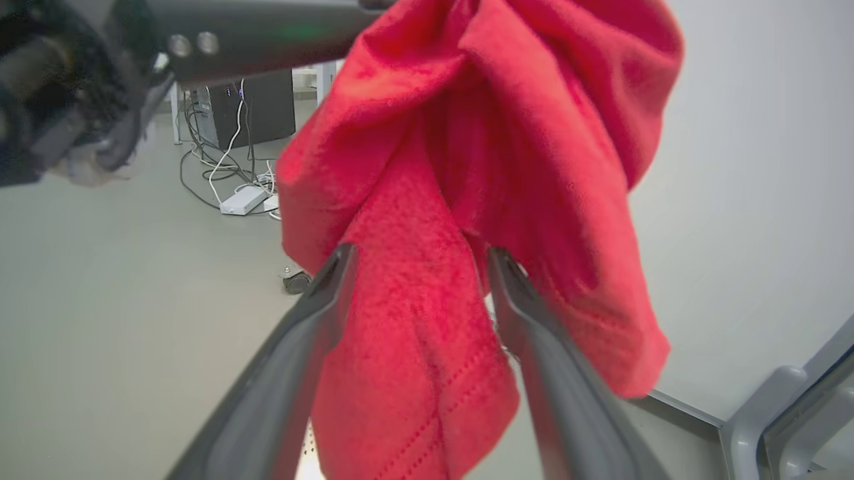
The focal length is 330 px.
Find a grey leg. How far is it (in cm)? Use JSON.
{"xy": [769, 399], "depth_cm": 50.1}
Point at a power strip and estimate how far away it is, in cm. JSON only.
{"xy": [244, 201], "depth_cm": 118.2}
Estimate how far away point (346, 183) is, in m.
0.084
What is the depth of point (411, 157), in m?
0.091
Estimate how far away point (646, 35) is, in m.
0.074
